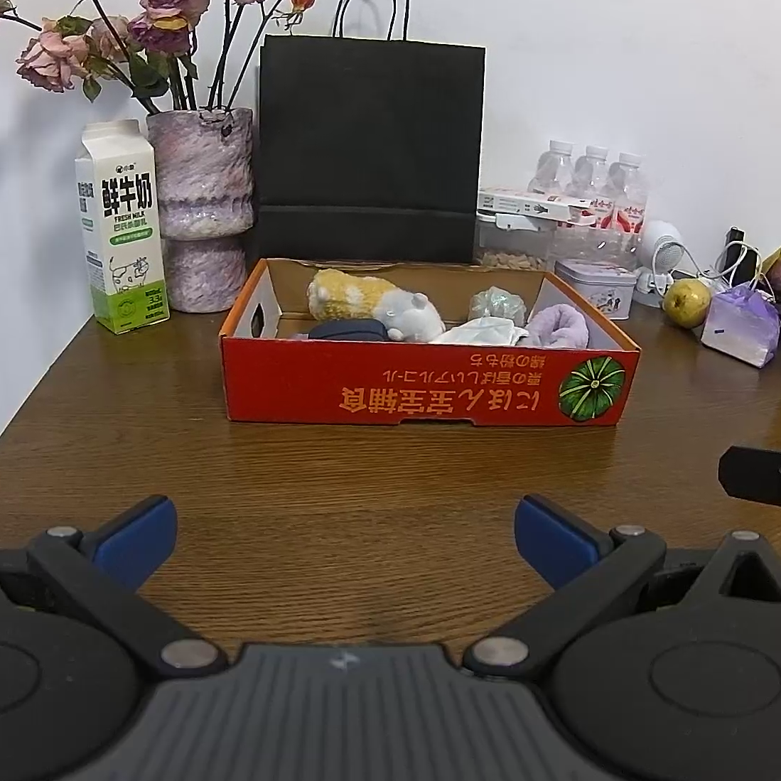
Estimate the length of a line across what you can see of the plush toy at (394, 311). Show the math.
True span ≈ 13.3 cm
Endpoints: (308, 288), (443, 324)
Span in pixels = sqrt((443 - 308)^2 + (324 - 288)^2) = 140 px
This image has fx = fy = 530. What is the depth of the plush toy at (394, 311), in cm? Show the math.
Depth = focal length * true span / span in pixels = 530 * 13.3 / 140 = 50.4 cm
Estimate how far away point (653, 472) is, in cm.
34.8
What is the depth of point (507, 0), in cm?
57.6
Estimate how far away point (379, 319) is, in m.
0.51
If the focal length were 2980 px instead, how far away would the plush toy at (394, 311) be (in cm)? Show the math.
Depth = focal length * true span / span in pixels = 2980 * 13.3 / 140 = 283.1 cm
